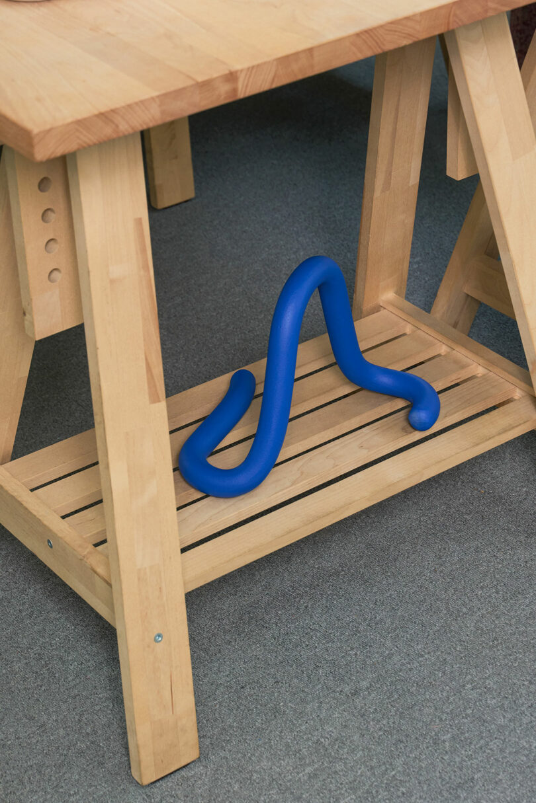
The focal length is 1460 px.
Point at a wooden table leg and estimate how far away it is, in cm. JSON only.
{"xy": [135, 453], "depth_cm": 155.2}
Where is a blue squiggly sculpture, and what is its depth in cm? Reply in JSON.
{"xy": [284, 384], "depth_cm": 181.2}
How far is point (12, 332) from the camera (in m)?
1.79
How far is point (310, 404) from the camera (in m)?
1.95
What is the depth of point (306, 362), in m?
2.04
